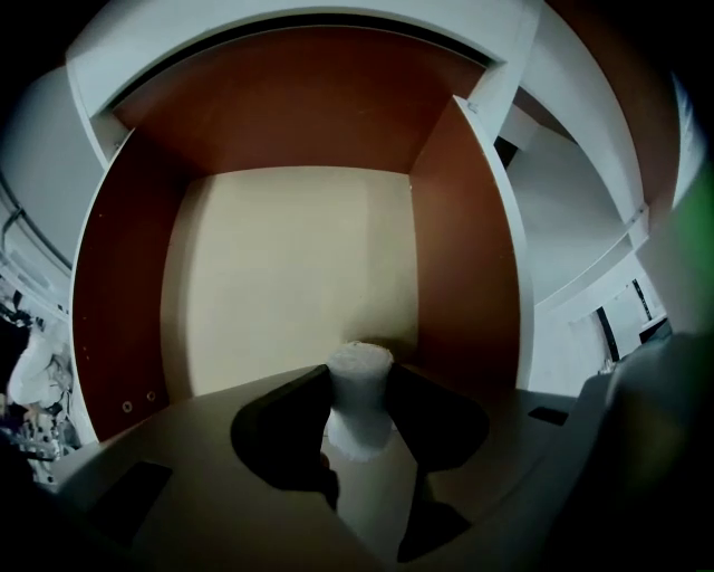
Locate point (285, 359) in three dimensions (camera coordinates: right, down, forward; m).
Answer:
(-0.057, 0.060, 0.122)

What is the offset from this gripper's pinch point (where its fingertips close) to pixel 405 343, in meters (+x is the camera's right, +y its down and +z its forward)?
(0.032, -0.005, 0.020)

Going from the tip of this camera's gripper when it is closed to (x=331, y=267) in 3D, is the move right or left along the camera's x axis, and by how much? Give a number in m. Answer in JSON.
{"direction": "left", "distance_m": 0.028}

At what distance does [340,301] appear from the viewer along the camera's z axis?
130 millimetres

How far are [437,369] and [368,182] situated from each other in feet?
0.55

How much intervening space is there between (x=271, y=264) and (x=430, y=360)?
14.6cm

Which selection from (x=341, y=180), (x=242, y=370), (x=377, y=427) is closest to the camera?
(x=377, y=427)

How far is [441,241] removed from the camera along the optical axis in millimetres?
106

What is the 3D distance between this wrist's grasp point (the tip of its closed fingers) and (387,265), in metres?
0.08

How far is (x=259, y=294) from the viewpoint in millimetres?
126

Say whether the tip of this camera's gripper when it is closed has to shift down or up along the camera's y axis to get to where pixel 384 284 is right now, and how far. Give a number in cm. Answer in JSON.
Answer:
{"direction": "up", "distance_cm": 5.4}

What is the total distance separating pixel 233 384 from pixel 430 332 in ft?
0.56

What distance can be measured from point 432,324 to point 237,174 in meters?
0.23

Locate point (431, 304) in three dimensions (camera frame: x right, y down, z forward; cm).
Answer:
(5.4, 1.5, 11.7)

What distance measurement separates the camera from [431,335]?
0.375 feet

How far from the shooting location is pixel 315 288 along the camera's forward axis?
5.12 inches

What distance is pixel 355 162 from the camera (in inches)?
5.47

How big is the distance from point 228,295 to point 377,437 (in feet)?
0.53

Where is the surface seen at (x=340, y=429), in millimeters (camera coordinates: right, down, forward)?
(-11, 100, 95)

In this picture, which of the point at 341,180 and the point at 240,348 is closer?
the point at 240,348

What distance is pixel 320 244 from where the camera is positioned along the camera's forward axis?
0.440ft

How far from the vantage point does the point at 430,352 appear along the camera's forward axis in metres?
0.11

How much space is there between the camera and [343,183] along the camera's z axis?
14.2 cm

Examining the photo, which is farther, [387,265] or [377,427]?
[387,265]

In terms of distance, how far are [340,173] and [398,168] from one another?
0.186 feet

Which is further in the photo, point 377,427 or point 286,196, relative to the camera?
point 286,196

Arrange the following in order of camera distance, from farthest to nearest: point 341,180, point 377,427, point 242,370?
1. point 341,180
2. point 242,370
3. point 377,427
